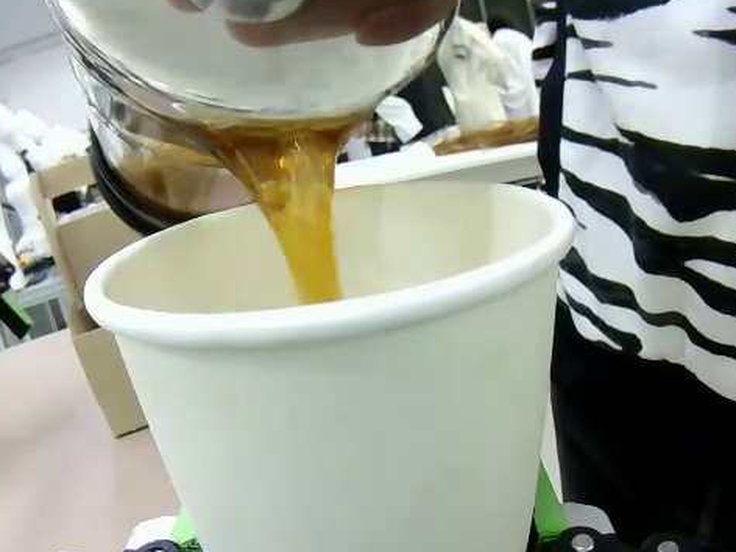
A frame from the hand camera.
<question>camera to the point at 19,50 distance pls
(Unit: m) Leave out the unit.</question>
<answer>4.997</answer>
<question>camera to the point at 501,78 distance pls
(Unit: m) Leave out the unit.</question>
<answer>3.394</answer>
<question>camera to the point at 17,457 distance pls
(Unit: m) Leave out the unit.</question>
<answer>0.410</answer>
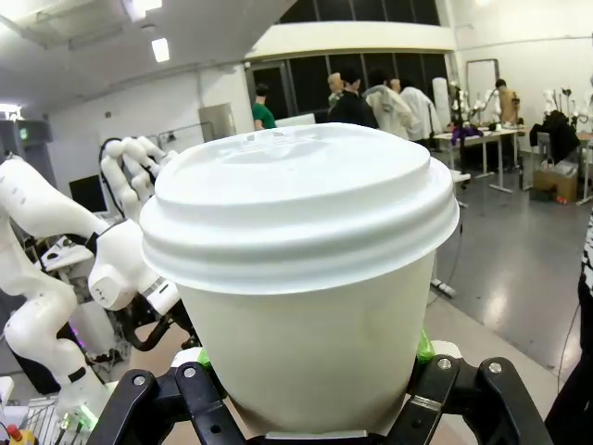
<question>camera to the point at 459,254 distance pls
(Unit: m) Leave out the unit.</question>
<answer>2.790</answer>
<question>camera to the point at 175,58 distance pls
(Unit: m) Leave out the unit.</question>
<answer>4.702</answer>
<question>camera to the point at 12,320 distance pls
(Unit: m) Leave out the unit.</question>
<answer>0.554</answer>
